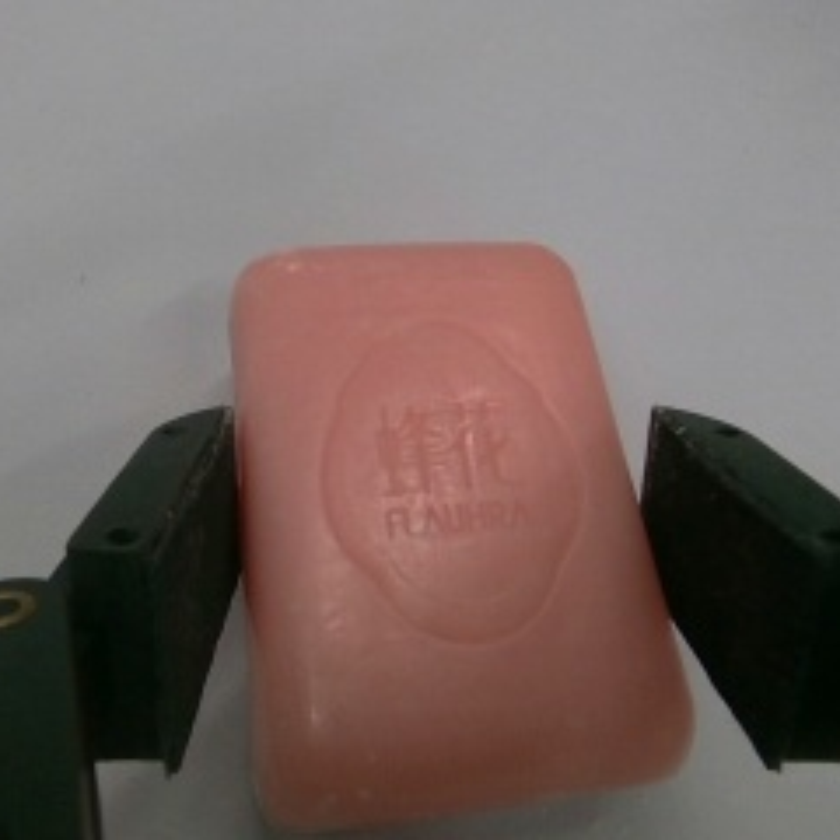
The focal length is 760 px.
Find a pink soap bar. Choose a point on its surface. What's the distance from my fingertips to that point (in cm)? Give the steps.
Where the fingertips would meet: pixel (425, 470), depth: about 11.4 cm
Pink soap bar: pixel (470, 680), depth: about 7.9 cm
Ahead = object depth - fingertip depth = 7.9 - 11.4 = -3.5 cm
Right of the fingertips: about 0.2 cm
Down from the fingertips: about 1.9 cm
Distance = sqrt(ahead^2 + right^2 + down^2) = sqrt((-3.5)^2 + 0.2^2 + 1.9^2) = 4.0 cm
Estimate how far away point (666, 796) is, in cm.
11.2
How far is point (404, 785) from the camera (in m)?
0.076
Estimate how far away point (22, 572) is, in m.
0.115
